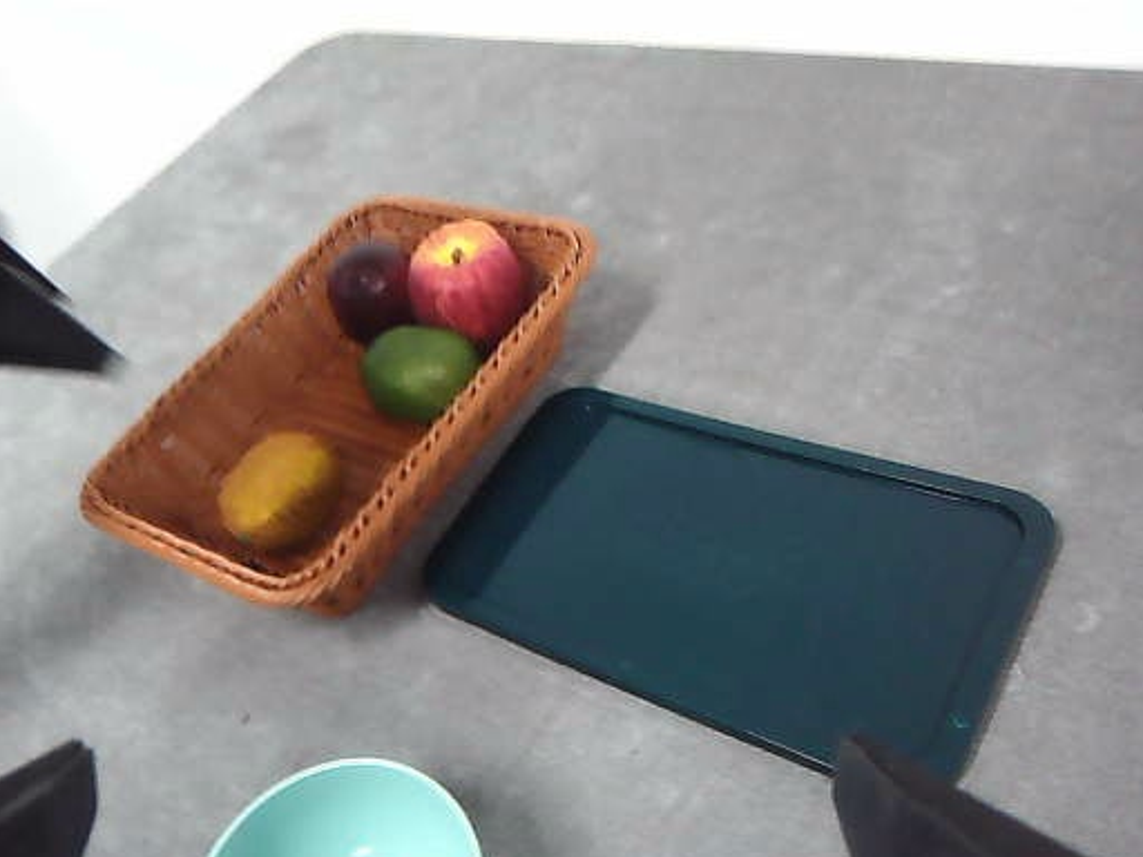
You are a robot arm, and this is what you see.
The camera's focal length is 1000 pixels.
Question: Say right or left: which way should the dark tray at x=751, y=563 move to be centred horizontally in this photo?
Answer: left

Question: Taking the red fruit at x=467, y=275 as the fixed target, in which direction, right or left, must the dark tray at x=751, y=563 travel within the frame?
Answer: left

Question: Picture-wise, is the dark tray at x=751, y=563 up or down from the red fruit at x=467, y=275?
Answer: down

